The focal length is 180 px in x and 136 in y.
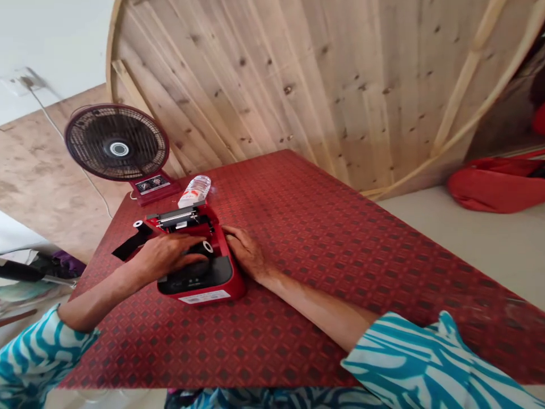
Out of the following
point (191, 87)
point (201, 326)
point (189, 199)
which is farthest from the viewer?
point (191, 87)

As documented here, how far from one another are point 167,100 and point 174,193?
0.47 metres

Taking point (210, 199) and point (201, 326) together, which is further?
point (210, 199)

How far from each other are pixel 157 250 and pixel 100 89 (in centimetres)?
85.3

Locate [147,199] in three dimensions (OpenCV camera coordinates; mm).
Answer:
(-439, -22, 561)

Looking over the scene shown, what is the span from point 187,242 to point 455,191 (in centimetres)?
176.9

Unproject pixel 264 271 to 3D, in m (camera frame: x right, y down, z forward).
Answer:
(-0.014, 0.138, 0.305)

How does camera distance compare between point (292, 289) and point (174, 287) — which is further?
point (292, 289)

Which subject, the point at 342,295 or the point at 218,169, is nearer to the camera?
the point at 342,295

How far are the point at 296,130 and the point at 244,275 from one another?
2.776 ft

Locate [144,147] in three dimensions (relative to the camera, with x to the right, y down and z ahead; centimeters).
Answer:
(-45.9, -28.9, 56.6)

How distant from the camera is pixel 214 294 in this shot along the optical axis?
0.26 meters

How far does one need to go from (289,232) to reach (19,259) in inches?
76.75

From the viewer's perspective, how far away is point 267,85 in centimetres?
73.0

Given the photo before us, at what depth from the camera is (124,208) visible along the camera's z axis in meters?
0.55

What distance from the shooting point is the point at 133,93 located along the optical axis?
521 mm

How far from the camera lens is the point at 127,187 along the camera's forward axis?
0.75m

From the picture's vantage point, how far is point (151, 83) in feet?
1.75

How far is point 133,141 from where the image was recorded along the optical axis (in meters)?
0.53

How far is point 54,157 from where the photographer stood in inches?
20.29

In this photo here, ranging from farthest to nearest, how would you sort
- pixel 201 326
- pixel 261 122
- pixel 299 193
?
pixel 261 122 → pixel 299 193 → pixel 201 326

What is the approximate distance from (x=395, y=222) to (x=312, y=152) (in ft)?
2.25

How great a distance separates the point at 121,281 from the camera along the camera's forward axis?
7.22 inches
